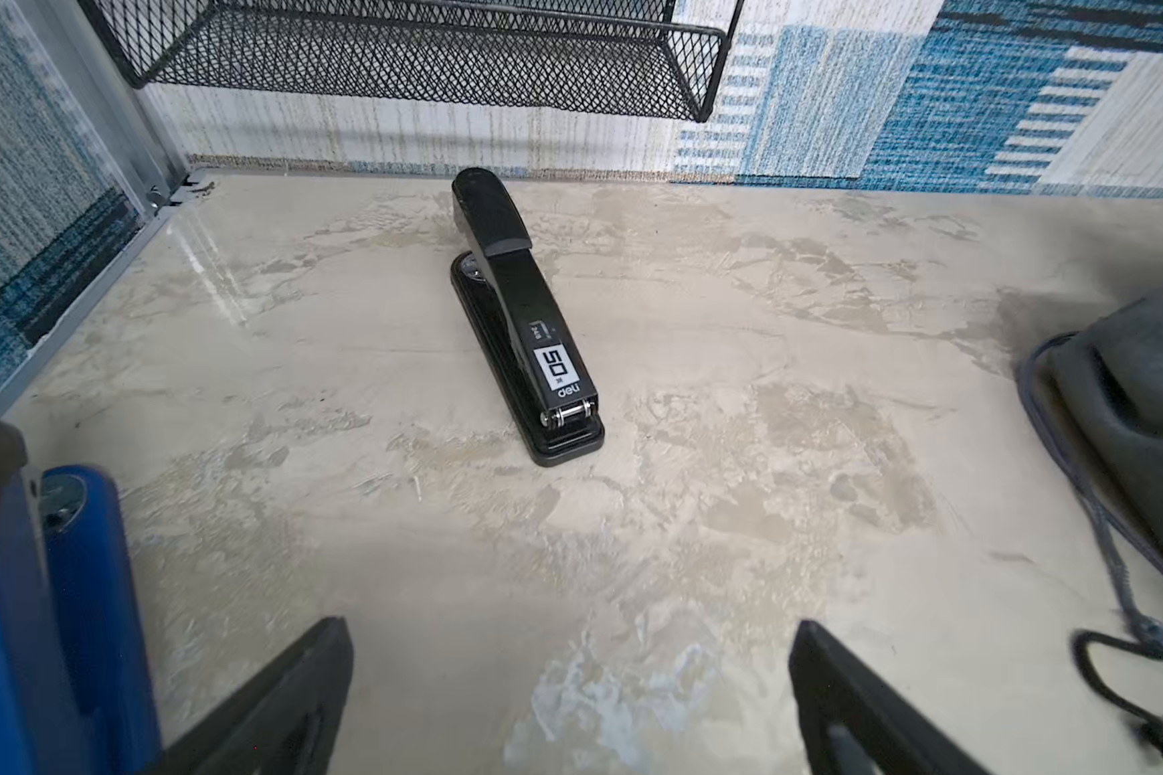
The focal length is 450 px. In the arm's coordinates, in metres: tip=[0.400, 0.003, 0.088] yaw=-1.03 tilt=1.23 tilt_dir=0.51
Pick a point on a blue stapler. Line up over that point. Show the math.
Blue stapler: pixel (56, 591)
Going straight down, the gripper lands at: (556, 714)
Gap right in the image ≈ -0.164 m
Gap up in the image ≈ 0.028 m
Image right, in the arm's axes = (cos(yaw), sin(yaw)) = (cos(-1.03), sin(-1.03)) = (0.515, -0.857)
Image up, in the arm's axes = (-sin(yaw), cos(yaw)) = (0.857, 0.515)
Move = gap right · image right + gap up · image up = -0.164 · (0.515, -0.857) + 0.028 · (0.857, 0.515) = (-0.060, 0.155) m
Target = tip + move = (0.400, 0.003) + (-0.060, 0.155) = (0.340, 0.158) m
Length of the move = √((-0.060)² + 0.155²) = 0.166 m
Lined up already (within 0.02 m)? 0.166 ≥ 0.02, so no
